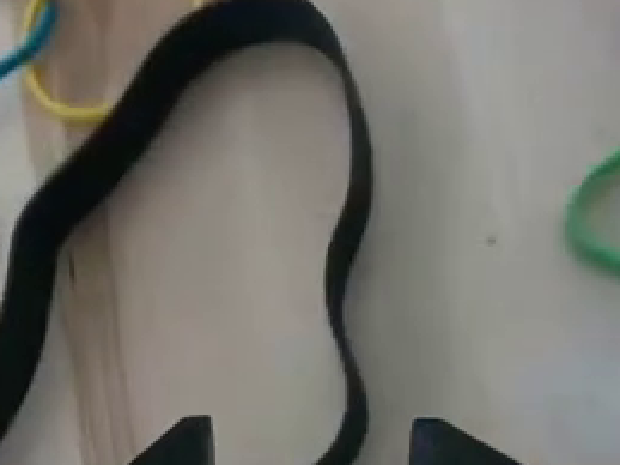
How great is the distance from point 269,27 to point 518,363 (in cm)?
8.7

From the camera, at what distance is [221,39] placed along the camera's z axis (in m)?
0.172

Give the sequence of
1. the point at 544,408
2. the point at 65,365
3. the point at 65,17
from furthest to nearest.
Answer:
the point at 65,17 > the point at 65,365 > the point at 544,408

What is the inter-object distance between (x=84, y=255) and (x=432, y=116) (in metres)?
0.077

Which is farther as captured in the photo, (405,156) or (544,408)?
(405,156)

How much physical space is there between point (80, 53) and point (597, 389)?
0.438 ft

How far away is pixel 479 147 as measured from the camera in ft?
0.503

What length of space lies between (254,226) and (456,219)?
1.55 inches

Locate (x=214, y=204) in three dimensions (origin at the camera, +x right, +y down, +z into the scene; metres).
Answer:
(-0.020, -0.005, 0.162)

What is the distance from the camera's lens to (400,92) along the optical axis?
162 mm

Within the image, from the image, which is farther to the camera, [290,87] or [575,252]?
[290,87]

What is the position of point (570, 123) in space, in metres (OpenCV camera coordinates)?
(0.048, -0.020, 0.151)

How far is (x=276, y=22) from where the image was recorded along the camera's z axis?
17.0cm

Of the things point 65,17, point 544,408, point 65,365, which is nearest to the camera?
point 544,408

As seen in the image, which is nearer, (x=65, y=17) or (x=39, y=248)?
(x=39, y=248)

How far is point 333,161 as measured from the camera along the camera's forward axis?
159 millimetres

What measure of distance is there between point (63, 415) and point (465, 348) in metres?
0.080

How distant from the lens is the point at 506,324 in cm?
14.0

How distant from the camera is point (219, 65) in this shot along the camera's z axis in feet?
0.571

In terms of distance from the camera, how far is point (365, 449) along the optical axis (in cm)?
13.7

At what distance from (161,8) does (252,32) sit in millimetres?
26

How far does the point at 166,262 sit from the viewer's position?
0.522ft

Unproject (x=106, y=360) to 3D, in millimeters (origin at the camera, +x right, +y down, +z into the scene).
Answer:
(-42, 26, 154)
